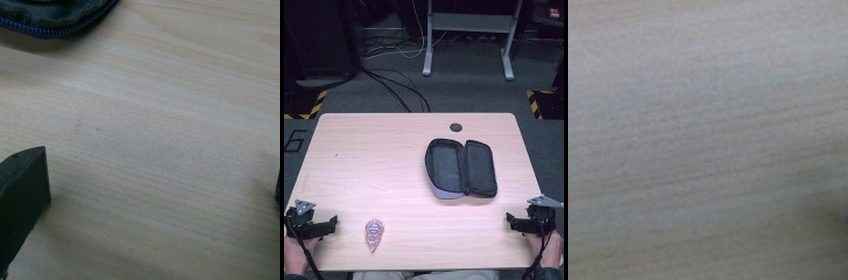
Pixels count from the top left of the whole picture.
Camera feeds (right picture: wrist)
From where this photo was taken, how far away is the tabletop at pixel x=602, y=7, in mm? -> 119 millimetres.
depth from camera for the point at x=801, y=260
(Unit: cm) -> The point at x=801, y=260 sits about 10.6 centimetres away.
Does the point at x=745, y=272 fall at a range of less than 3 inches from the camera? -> no
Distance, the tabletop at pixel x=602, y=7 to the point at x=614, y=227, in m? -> The distance is about 0.055 metres.
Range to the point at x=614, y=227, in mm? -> About 99 millimetres from the camera.
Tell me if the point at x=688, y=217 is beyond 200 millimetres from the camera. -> no
